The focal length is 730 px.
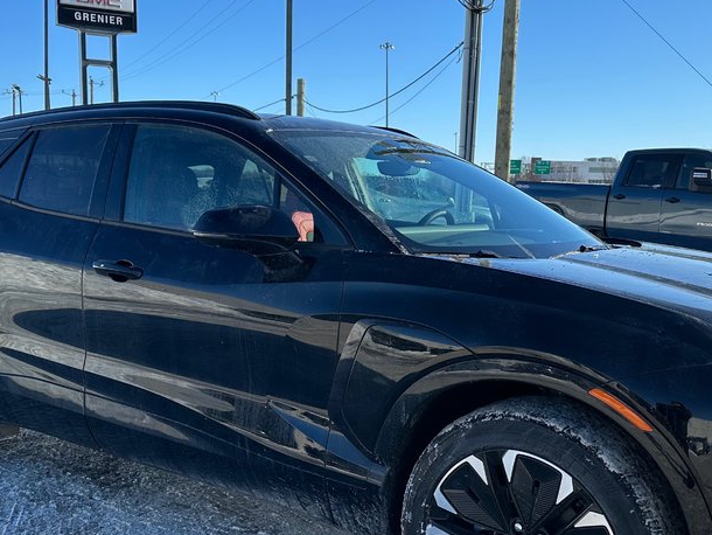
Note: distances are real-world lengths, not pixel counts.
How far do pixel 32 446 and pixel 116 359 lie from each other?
1.55 meters

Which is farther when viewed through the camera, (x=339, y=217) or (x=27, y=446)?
(x=27, y=446)

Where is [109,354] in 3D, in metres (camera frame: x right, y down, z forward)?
(-1.01, 0.36, 3.05)

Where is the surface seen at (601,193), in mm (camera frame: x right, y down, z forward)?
(3662, -1101, 10623)

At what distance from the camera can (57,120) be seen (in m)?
3.70

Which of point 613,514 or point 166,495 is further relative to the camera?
point 166,495

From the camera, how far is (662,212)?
9.95 metres

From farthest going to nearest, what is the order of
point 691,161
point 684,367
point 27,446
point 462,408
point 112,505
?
1. point 691,161
2. point 27,446
3. point 112,505
4. point 462,408
5. point 684,367

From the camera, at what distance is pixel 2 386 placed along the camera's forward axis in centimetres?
352

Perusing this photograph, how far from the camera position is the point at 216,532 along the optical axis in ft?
10.1

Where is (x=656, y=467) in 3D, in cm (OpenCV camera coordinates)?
(81, 54, 189)

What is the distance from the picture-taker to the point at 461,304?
2190 millimetres

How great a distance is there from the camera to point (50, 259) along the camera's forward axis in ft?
10.8

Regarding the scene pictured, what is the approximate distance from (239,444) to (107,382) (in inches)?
29.2

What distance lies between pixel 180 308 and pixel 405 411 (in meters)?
1.03

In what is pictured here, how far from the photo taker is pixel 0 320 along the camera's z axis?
11.5 feet

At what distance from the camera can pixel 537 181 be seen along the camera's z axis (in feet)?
38.6

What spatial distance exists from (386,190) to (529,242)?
61cm

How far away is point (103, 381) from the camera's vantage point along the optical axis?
3086 mm

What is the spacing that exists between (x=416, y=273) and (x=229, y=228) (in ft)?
2.19

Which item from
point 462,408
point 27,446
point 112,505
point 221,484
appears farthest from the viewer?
point 27,446

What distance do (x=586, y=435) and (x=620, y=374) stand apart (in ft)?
0.64
